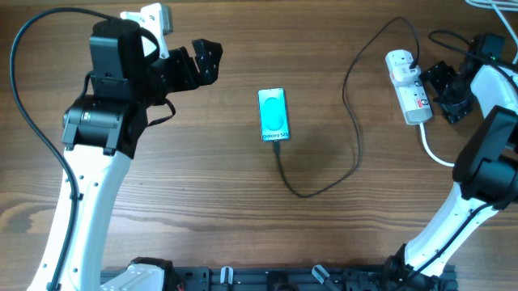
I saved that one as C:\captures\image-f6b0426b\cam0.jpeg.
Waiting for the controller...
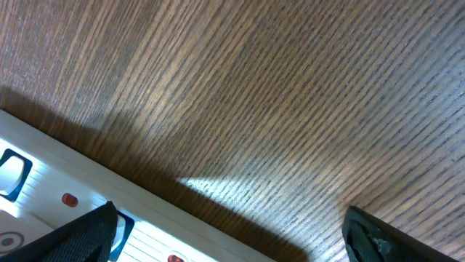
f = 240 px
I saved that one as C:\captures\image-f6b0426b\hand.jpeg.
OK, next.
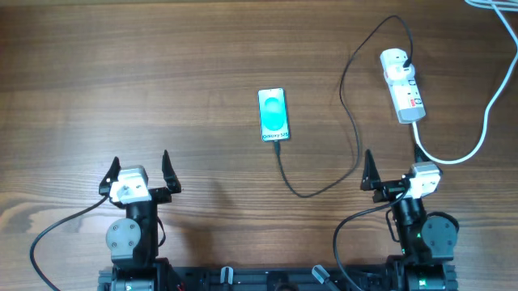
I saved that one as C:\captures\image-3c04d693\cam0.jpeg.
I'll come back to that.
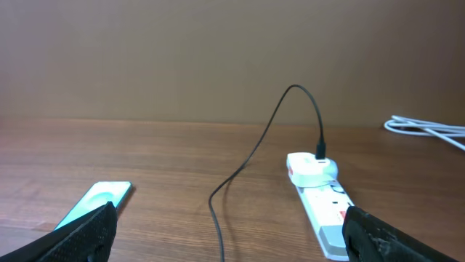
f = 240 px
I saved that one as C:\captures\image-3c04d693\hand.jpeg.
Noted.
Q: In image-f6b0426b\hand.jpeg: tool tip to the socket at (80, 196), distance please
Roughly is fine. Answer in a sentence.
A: The socket at (80, 196) sits 7 centimeters from the gripper's fingertips.
